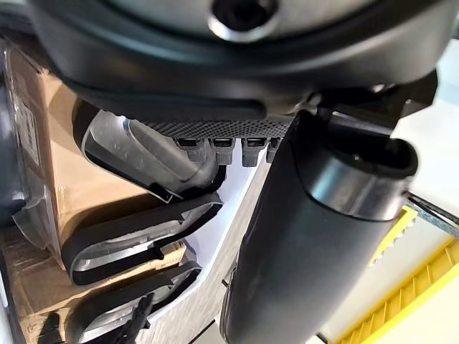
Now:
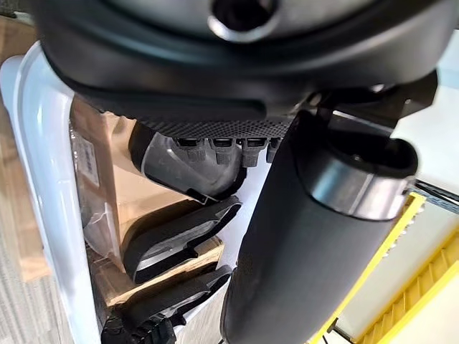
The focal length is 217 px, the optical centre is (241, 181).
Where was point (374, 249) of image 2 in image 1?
on the gripper
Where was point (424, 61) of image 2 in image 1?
on the gripper
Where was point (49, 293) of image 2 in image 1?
hidden
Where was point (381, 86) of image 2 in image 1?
on the gripper
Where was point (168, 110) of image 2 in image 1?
on the gripper
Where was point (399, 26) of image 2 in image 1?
on the gripper
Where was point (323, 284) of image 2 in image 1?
on the gripper
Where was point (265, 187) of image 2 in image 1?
on the gripper
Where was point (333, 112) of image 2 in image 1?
on the gripper
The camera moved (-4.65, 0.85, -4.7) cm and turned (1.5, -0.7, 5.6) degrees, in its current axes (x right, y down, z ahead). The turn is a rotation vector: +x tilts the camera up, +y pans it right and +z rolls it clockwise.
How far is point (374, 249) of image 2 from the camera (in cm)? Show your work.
Match in image 1: it moves with the camera, so can't triangulate
Depth ≈ 6.7 cm
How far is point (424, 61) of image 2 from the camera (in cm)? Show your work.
Match in image 1: it moves with the camera, so can't triangulate
Depth ≈ 4.4 cm
